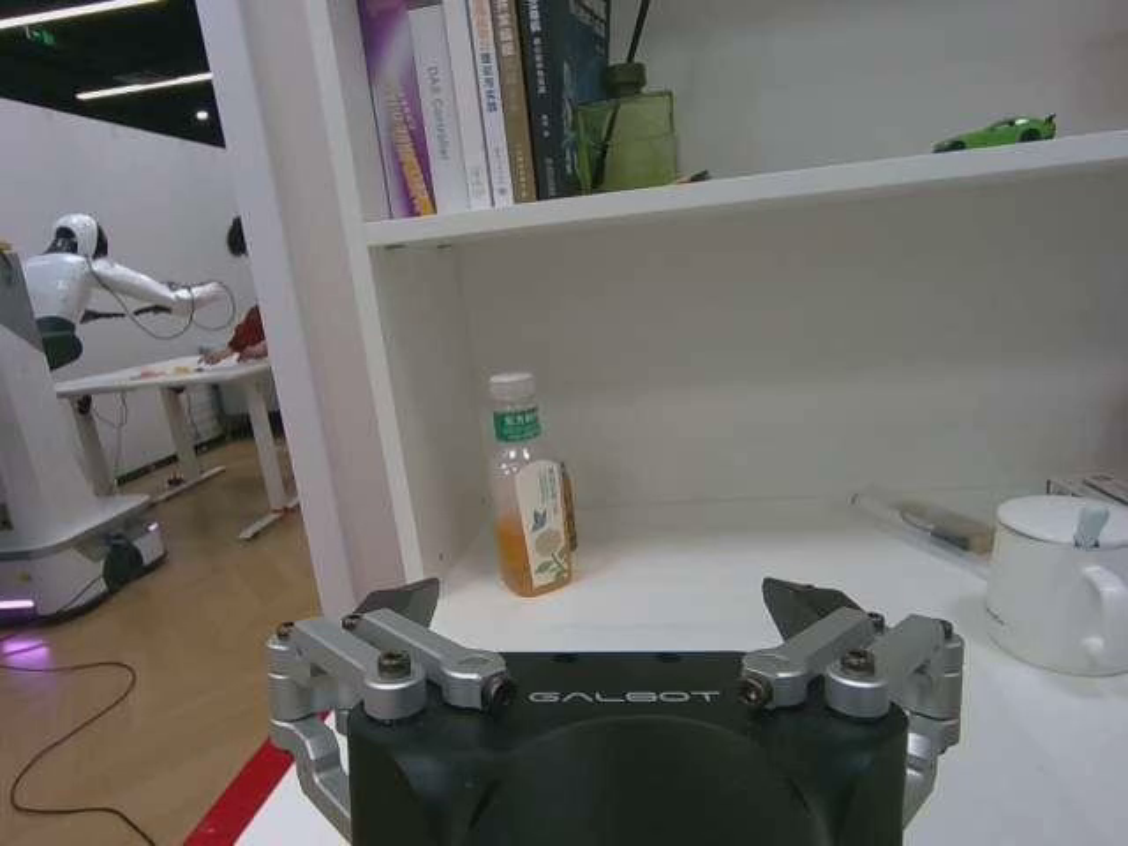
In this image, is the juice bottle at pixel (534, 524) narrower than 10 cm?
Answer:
yes
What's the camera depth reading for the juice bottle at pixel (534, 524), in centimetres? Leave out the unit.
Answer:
62.5
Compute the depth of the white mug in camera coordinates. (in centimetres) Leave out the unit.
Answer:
43.9
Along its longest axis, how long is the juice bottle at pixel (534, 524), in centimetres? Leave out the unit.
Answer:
20.4
